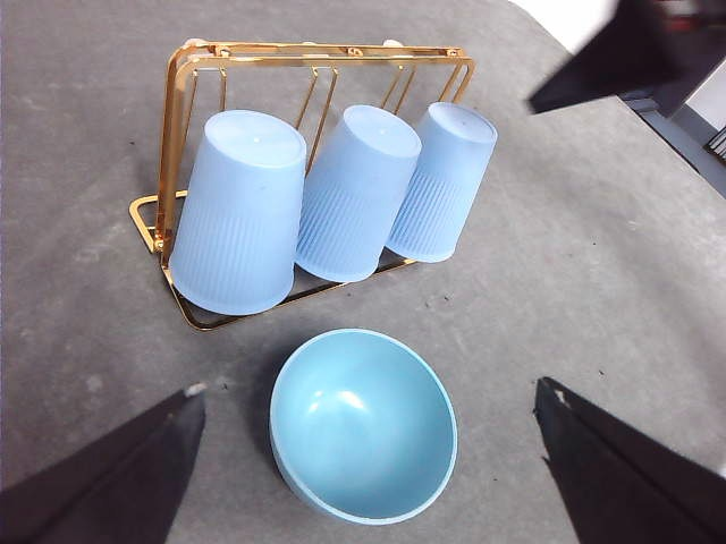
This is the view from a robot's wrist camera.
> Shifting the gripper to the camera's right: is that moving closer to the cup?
No.
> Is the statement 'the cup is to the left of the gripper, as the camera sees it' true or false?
True.
